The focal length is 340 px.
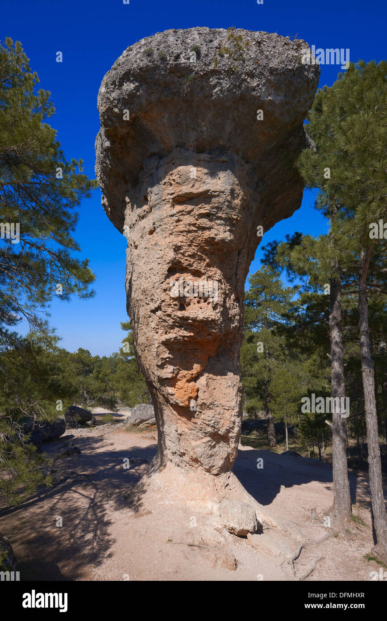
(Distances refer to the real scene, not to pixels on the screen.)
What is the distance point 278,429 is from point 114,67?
992 inches

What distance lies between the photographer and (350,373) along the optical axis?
12883 mm

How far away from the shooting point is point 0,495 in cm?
888

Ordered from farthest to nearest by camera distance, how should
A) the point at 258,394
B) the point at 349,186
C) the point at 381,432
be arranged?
the point at 258,394 → the point at 381,432 → the point at 349,186

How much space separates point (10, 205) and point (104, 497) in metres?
6.59

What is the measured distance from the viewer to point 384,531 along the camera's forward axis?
271 inches

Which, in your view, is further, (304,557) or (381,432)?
(381,432)

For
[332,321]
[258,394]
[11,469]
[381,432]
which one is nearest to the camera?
[11,469]

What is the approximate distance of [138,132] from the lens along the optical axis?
718cm

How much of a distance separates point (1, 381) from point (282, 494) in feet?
27.1

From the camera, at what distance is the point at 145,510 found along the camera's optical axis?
22.3 feet

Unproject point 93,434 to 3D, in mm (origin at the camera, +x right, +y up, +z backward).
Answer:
(-4861, -6000, -16547)

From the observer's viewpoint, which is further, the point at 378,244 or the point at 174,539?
the point at 378,244

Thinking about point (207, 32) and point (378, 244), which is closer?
point (207, 32)

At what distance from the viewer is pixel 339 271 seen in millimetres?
8773

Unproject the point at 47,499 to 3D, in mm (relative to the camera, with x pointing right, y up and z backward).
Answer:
(-3508, -4519, -8156)

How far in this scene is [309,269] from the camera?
26.7ft

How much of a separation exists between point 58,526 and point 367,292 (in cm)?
937

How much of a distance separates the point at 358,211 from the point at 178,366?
15.8ft

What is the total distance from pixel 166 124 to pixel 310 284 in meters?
5.28

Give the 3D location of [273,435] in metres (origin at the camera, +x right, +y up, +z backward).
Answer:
(4.66, -7.27, -19.84)

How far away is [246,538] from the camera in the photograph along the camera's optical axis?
649cm

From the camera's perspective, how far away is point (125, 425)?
696 inches
